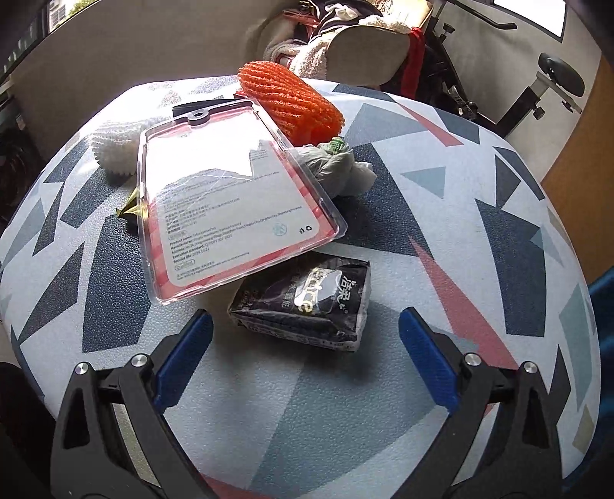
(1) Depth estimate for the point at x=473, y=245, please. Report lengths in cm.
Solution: 16.3 cm
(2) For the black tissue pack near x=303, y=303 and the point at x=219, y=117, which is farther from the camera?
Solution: the point at x=219, y=117
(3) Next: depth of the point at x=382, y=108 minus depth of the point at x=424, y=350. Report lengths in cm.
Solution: 21.3 cm
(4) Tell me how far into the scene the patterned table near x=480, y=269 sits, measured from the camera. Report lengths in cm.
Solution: 15.0 cm
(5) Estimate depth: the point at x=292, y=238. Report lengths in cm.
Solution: 12.2 cm
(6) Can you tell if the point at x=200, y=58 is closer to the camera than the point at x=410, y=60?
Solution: no
